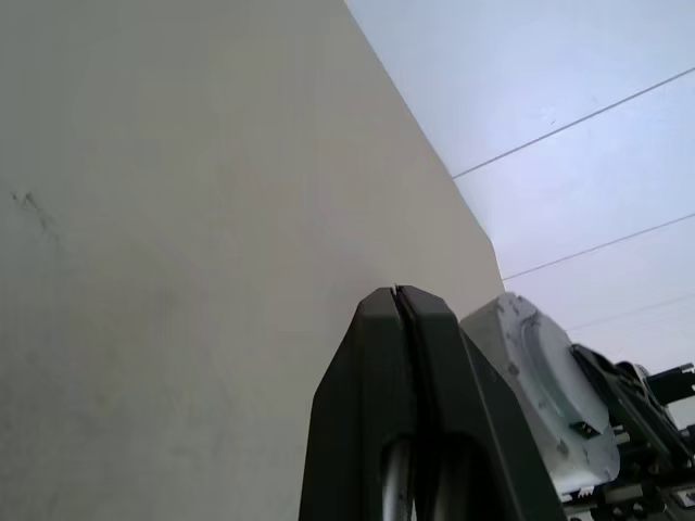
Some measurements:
Along the camera's viewing axis, point [249, 376] is 0.161 m out.
Point [450, 175] is more remote from the camera than point [571, 98] by 0.097 m.
Point [166, 383] sits 0.131 m from the camera.
Measured from the camera, the farther of point [140, 409] and point [474, 61] is point [474, 61].
The z-distance from the camera to point [505, 80] is 0.577 m.
